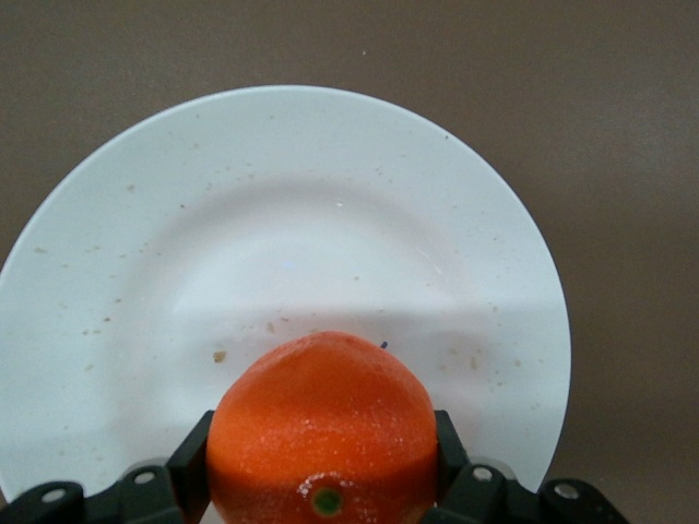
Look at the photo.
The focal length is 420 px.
Give the depth of the orange at (323, 428) relative to the camera. (in inches)
4.6 in
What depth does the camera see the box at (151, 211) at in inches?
no box visible
What distance is the point at (181, 28) from the camera at in inches?
6.9 in
